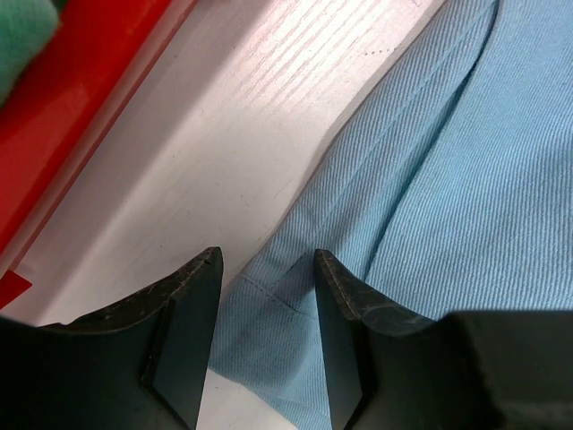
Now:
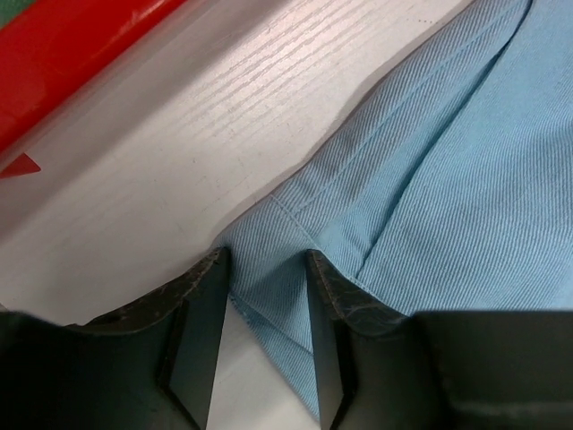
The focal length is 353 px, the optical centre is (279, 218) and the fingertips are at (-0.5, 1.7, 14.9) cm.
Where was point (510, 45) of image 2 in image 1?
[477, 69]
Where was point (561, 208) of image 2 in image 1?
[565, 248]
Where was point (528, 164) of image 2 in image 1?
[528, 192]
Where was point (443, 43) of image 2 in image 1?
[411, 69]
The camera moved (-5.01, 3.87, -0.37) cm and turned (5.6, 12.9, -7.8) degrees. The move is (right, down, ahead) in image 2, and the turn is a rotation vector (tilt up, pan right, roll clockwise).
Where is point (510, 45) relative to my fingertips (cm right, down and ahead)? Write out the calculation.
In image 1: (477, 69)
Lens distortion: small
Without the rotation = (477, 69) rotated by (-5.6, -12.9, 7.8) degrees = (392, 139)
Disparity in x = 392 - 510 = -118 px
Pixels from centre = 392 - 279 = 113 px
Depth = (focal length × move right - pixels from centre × move ahead) / disparity = (353 × (-5.01) - 113 × (-0.37)) / (-118) = (-1768.53 - (-41.81)) / (-118) = -1726.72 / (-118) = 14.6 cm
Right of the camera ≈ 9.7 cm
Down from the camera ≈ -7.3 cm
From the fingertips = (right, down, depth) - fingertips = (9.7, -7.3, 14.6) - (-0.5, 1.7, 14.9) = (10.2, -9.0, -0.3) cm
Would closing now pinch that exact spot? no
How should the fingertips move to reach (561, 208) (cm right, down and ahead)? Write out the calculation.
In image 1: (565, 248)
Lens distortion: small
Without the rotation = (565, 248) rotated by (-5.6, -12.9, 7.8) degrees = (448, 306)
Disparity in x = 448 - 561 = -113 px
Pixels from centre = 448 - 279 = 169 px
Depth = (focal length × move right - pixels from centre × move ahead) / disparity = (353 × (-5.01) - 169 × (-0.37)) / (-113) = (-1768.53 - (-62.53)) / (-113) = -1706 / (-113) = 15.1 cm
Right of the camera ≈ 12.3 cm
Down from the camera ≈ -0.4 cm
From the fingertips = (right, down, depth) - fingertips = (12.3, -0.4, 15.1) - (-0.5, 1.7, 14.9) = (12.8, -2.1, 0.2) cm
Would closing now pinch that exact spot? no
